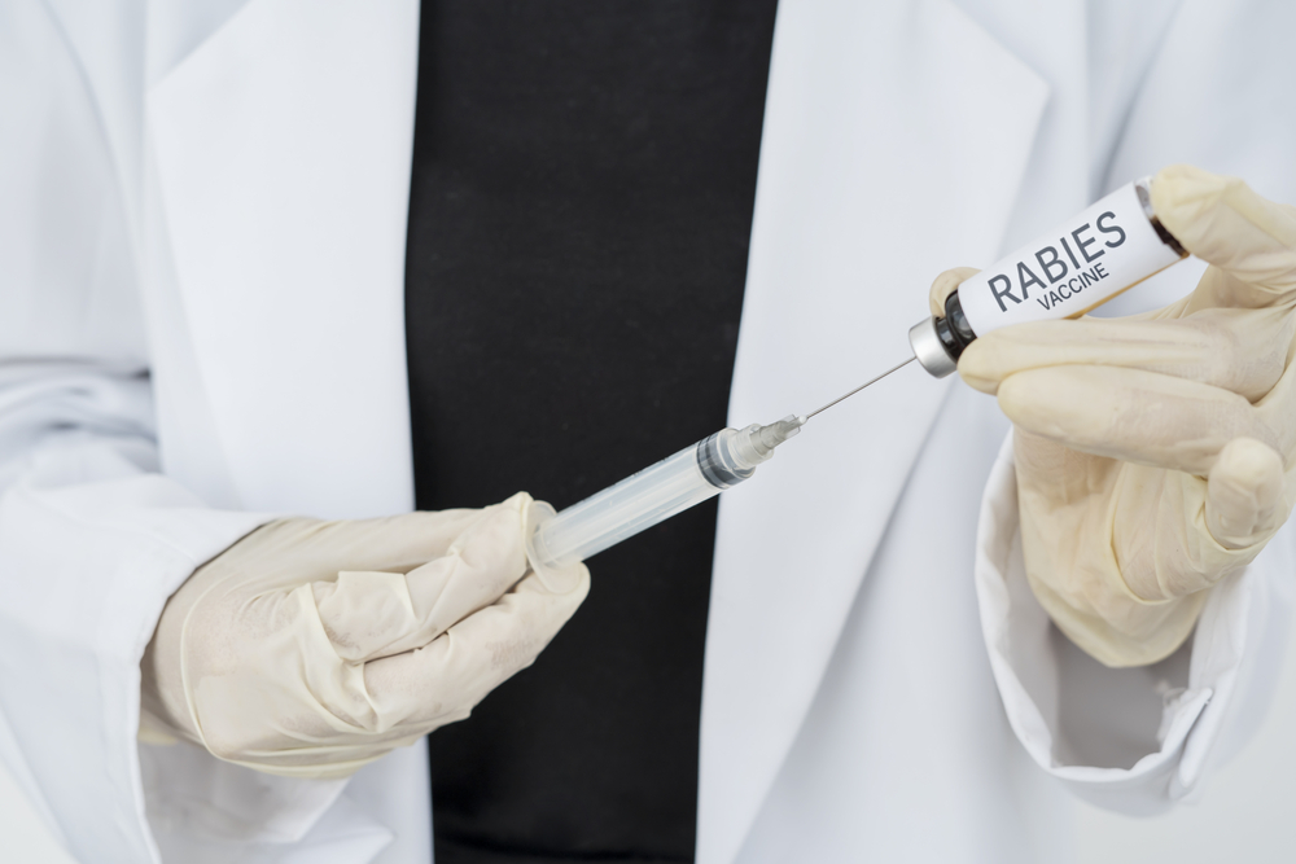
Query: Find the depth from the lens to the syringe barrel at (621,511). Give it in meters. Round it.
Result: 0.29 meters.
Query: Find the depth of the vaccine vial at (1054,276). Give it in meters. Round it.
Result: 0.24 meters.
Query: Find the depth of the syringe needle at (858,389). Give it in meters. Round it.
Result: 0.25 meters.
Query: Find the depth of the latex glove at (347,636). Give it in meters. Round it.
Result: 0.28 meters.
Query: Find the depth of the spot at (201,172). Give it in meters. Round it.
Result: 0.34 meters.
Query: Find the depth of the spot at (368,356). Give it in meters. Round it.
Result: 0.34 meters.
